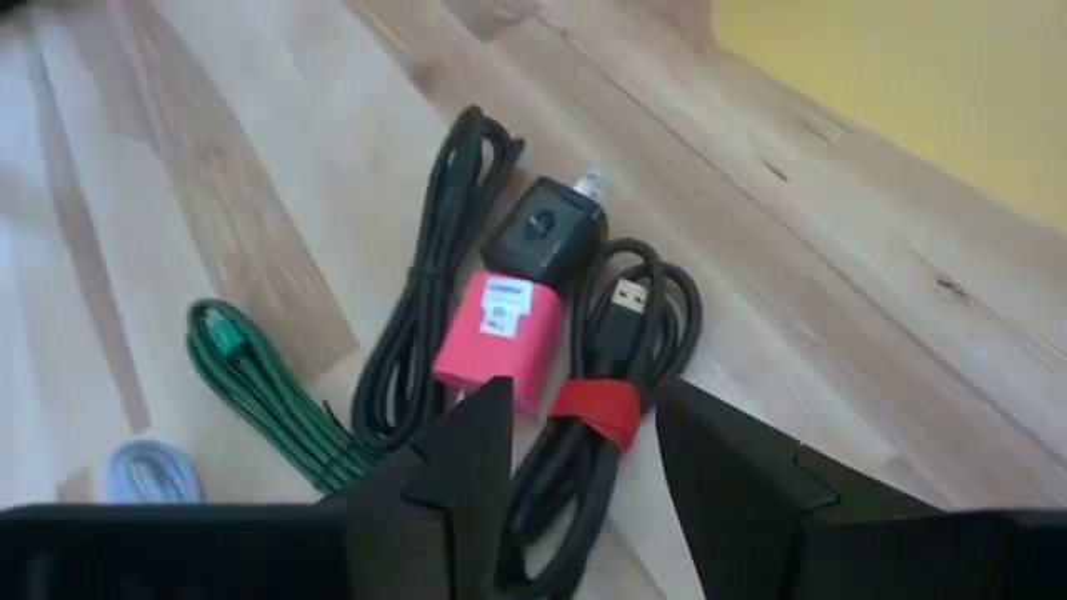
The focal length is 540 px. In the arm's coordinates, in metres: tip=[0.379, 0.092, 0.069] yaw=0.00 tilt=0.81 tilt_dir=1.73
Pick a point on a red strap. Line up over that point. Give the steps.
Red strap: at (604, 400)
Where the gripper would land: (604, 449)
Error right in the image ≈ 0.000 m
Error up in the image ≈ 0.014 m
Image right, in the arm's axes = (cos(yaw), sin(yaw)) = (cos(0.00), sin(0.00)) = (1.000, 0.000)
Image up, in the arm's axes = (-sin(yaw), cos(yaw)) = (0.000, 1.000)
Move = error right × image right + error up × image up = 0.000 × (1.000, 0.000) + 0.014 × (0.000, 1.000) = (0.000, 0.014) m
New position = tip + move = (0.379, 0.092) + (0.000, 0.014) = (0.379, 0.106) m
Length of the move = √(0.000² + 0.014²) = 0.014 m
Lined up to begin with (within 0.02 m)? 0.014 < 0.02, so yes
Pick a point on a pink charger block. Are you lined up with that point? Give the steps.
Pink charger block: at (497, 340)
Where the gripper would land: (604, 449)
Error right in the image ≈ -0.033 m
Error up in the image ≈ 0.033 m
Image right, in the arm's axes = (cos(yaw), sin(yaw)) = (cos(0.00), sin(0.00)) = (1.000, 0.000)
Image up, in the arm's axes = (-sin(yaw), cos(yaw)) = (0.000, 1.000)
Move = error right × image right + error up × image up = -0.033 × (1.000, 0.000) + 0.033 × (0.000, 1.000) = (-0.033, 0.033) m
New position = tip + move = (0.379, 0.092) + (-0.033, 0.033) = (0.346, 0.125) m
Length of the move = √((-0.033)² + 0.033²) = 0.047 m
Lined up (within 0.02 m)? 0.047 ≥ 0.02, so no
